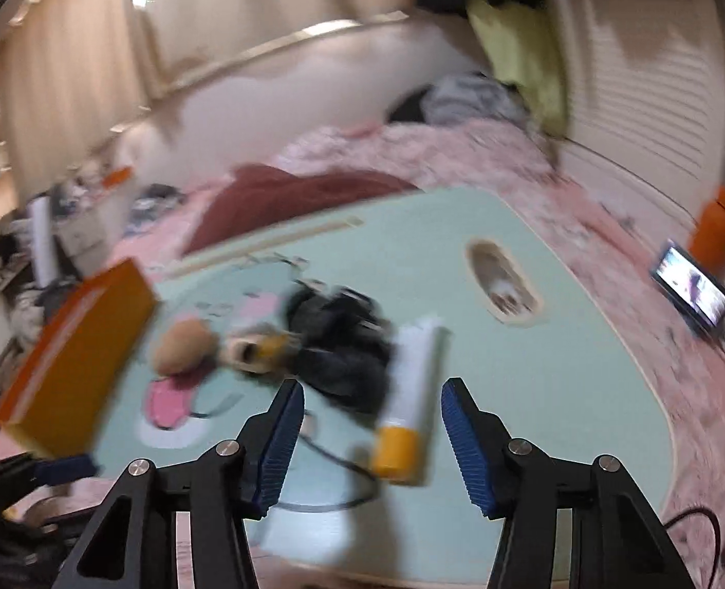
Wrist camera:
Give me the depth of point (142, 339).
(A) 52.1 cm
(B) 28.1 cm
B
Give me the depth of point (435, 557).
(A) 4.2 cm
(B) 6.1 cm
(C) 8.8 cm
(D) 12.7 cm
C
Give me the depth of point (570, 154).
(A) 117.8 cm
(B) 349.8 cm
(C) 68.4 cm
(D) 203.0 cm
C
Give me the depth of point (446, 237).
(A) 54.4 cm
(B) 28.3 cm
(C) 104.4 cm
B
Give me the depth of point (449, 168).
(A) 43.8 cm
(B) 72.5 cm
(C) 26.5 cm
B
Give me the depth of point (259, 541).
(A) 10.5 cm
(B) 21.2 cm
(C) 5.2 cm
A
